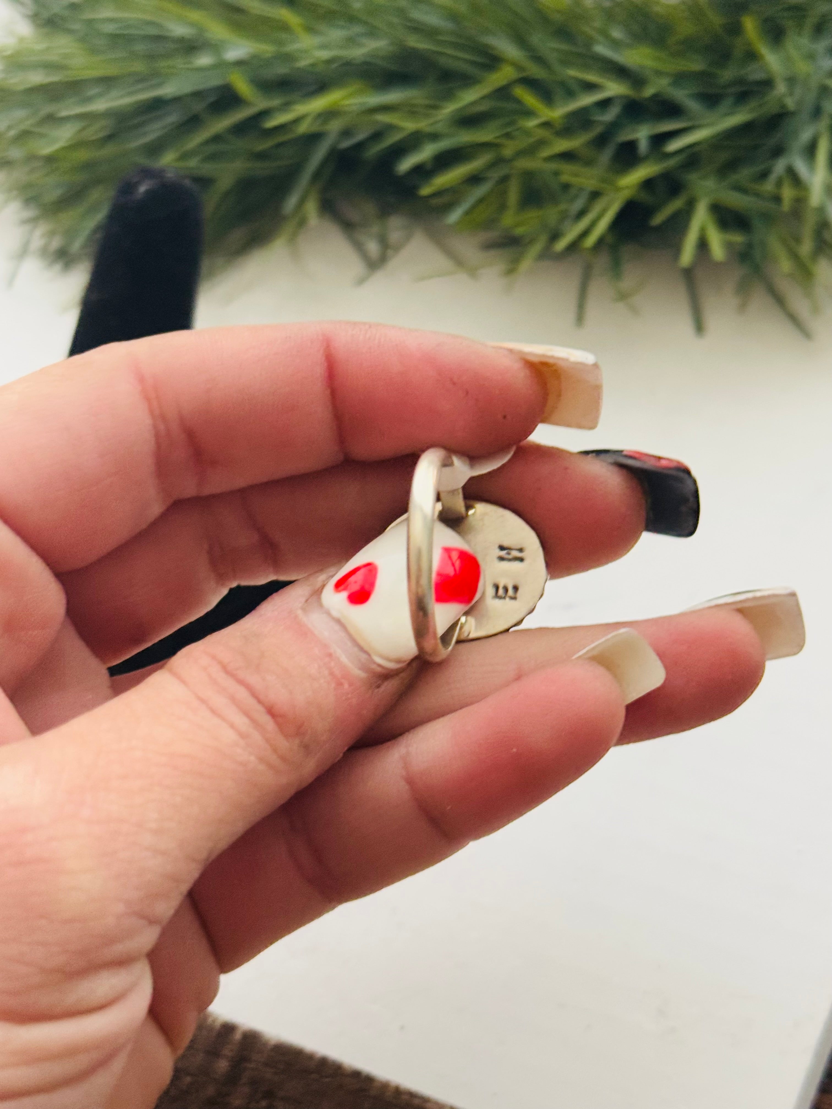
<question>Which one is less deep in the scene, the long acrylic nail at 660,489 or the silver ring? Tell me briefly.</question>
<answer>It's the silver ring.</answer>
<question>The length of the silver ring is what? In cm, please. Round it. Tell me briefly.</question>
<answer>It's about 2 cm long.</answer>
